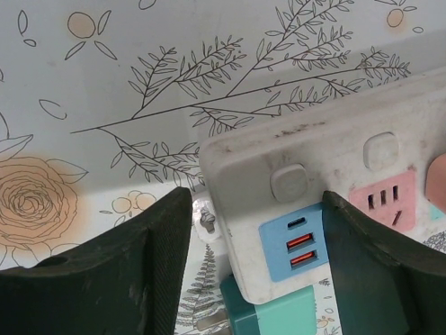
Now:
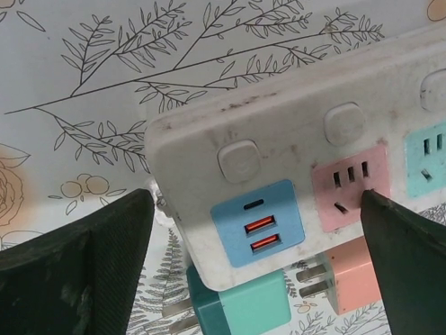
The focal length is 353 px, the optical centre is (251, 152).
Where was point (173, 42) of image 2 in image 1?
[228, 72]
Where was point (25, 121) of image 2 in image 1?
[88, 140]
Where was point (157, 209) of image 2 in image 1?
[199, 224]
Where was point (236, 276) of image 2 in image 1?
[274, 290]
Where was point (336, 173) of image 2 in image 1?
[371, 195]
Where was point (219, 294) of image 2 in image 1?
[256, 307]
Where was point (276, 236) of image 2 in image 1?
[312, 252]
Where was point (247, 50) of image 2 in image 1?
[292, 82]
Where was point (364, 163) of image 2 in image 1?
[395, 187]
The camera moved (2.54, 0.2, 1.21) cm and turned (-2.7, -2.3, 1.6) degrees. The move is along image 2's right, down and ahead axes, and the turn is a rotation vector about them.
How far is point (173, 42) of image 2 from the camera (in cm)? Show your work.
Same point in image 1: (228, 72)
Lens distortion: small
Without the rotation = (228, 72) rotated by (2.7, 2.3, -1.6) degrees = (240, 55)
Shift in x = 240 - 173 = 67 px
Pixels from centre = 240 - 251 = -11 px
Depth = (focal length * move right - pixels from centre * move ahead) / shift = (353 * 2.54 - (-11) * 1.21) / 67 = (896.62 - (-13.31)) / 67 = 909.93 / 67 = 13.6 cm
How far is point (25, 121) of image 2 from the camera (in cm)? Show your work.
Same point in image 1: (88, 140)
Lens distortion: small
Without the rotation = (88, 140) rotated by (2.7, 2.3, -1.6) degrees = (104, 128)
Shift in x = 104 - 25 = 79 px
Pixels from centre = 104 - 251 = -147 px
Depth = (focal length * move right - pixels from centre * move ahead) / shift = (353 * 2.54 - (-147) * 1.21) / 79 = (896.62 - (-177.87)) / 79 = 1074.49 / 79 = 13.6 cm
